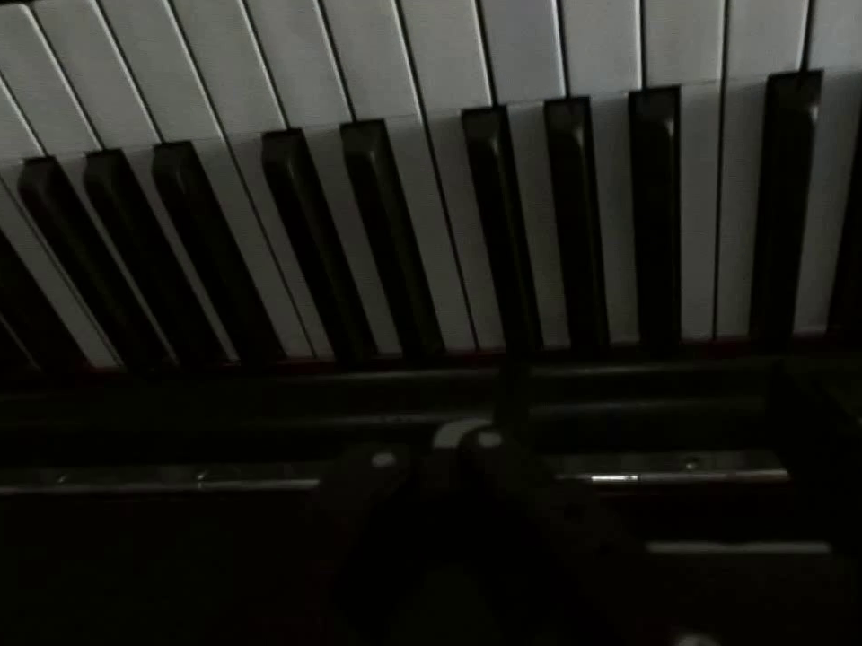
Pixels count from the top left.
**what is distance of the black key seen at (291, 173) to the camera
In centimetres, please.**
22.0 cm

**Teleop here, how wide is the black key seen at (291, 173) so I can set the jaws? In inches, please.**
0.6 in

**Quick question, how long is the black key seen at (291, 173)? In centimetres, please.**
9.1 cm

